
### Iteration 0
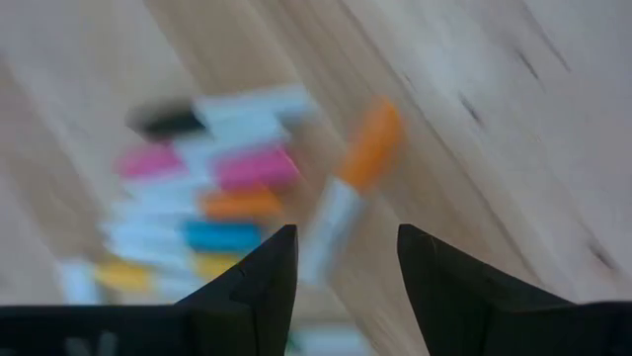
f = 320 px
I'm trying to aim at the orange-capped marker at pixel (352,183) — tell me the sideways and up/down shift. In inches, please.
0.2 inches right; 0.2 inches up

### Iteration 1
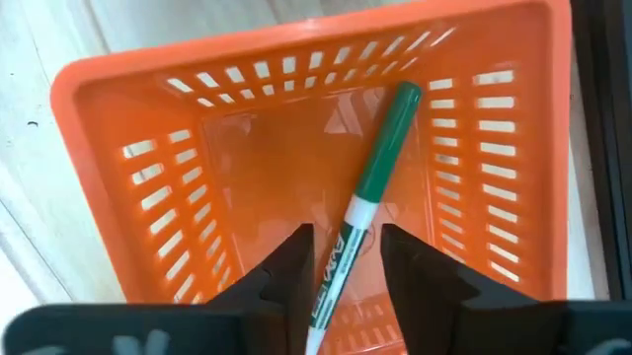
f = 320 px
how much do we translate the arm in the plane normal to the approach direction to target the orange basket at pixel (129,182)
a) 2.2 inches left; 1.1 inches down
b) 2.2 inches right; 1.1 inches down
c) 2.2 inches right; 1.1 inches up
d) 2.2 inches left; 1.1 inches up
d
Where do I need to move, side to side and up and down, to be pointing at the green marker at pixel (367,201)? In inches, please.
0.4 inches right; 0.1 inches up
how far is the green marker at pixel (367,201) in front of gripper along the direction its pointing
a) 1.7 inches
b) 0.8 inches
b
